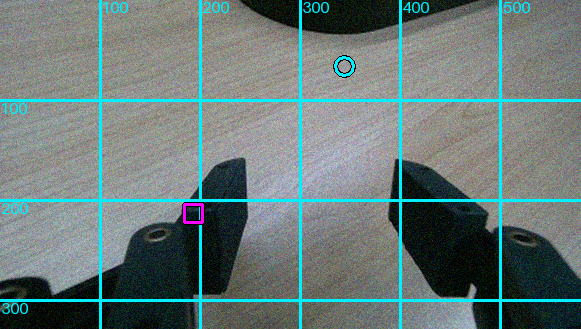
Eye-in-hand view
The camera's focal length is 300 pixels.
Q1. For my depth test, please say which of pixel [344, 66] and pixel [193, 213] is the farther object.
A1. Looks like pixel [344, 66].

